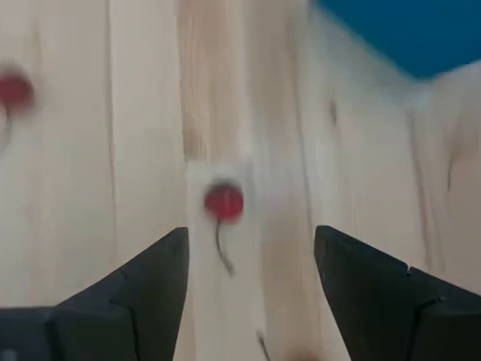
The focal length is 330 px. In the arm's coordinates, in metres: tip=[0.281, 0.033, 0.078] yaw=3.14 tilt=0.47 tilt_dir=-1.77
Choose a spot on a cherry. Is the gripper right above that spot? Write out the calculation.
Cherry: at (223, 202)
Where the gripper would land: (223, 226)
Offset right in the picture ≈ -0.001 m
Offset up in the picture ≈ 0.015 m
Picture right, in the arm's axes = (cos(yaw), sin(yaw)) = (cos(3.14), sin(3.14)) = (-1.000, 0.002)
Picture up, in the arm's axes = (-sin(yaw), cos(yaw)) = (-0.002, -1.000)
Move = offset right × picture right + offset up × picture up = -0.001 × (-1.000, 0.002) + 0.015 × (-0.002, -1.000) = (0.001, -0.015) m
New position = tip + move = (0.281, 0.033) + (0.001, -0.015) = (0.282, 0.018) m
Distance to move = √(0.001² + (-0.015)²) = 0.015 m
Lined up (within 0.02 m)? 0.015 < 0.02, so yes
